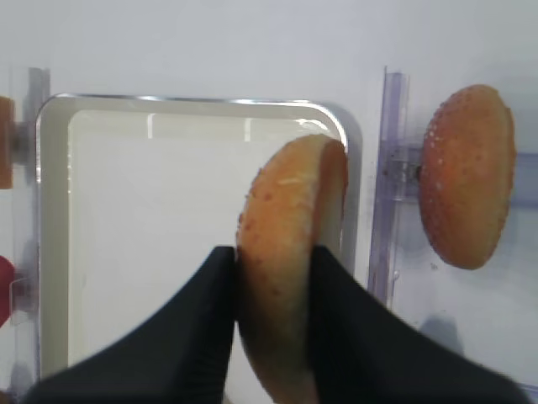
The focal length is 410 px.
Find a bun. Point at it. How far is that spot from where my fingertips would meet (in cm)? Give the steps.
Where the fingertips would meet: pixel (270, 272), depth ≈ 12.2 cm
Bun: pixel (469, 143), depth ≈ 18.5 cm
Forward = object depth − fingertip depth = 18.5 − 12.2 = 6.3 cm
Right of the fingertips ≈ 8.9 cm
Down from the fingertips ≈ -4.5 cm
Straight-line distance = √(forward² + right² + down²) = √(6.3² + 8.9² + (-4.5)²) = 11.8 cm
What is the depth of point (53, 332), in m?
0.37
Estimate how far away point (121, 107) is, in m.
0.34
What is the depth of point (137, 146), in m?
0.34
